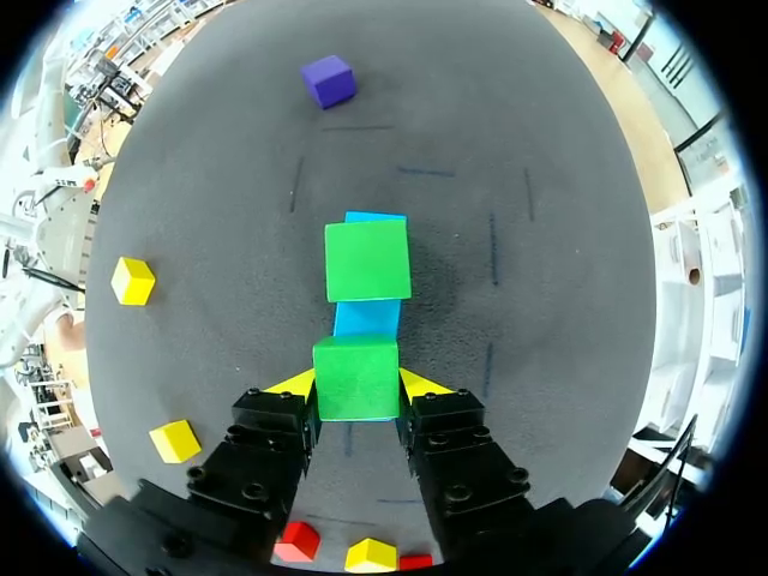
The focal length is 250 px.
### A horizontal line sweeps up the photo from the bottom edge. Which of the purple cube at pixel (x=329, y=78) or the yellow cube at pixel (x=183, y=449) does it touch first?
the yellow cube

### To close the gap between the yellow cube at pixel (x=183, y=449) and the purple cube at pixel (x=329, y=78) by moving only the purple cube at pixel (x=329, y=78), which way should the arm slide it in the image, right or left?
left

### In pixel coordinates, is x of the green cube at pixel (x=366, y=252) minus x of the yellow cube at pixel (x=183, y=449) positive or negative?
positive

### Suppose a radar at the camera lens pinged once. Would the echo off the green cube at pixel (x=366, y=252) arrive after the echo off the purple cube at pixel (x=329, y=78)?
no

